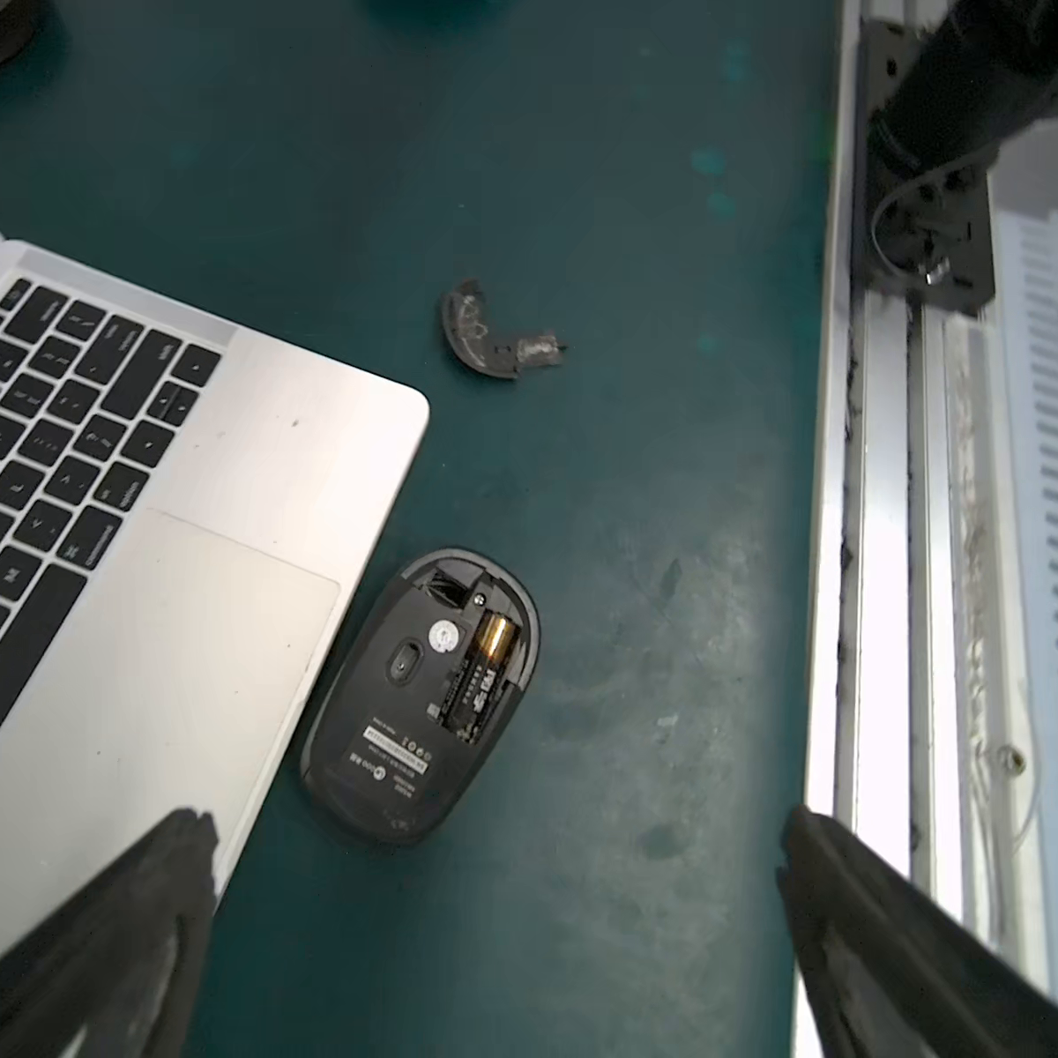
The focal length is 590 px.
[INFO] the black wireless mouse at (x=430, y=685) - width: 0.06 meters
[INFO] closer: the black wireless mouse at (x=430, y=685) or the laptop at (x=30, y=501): the black wireless mouse
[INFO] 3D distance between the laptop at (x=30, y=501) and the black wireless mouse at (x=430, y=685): 0.17 meters
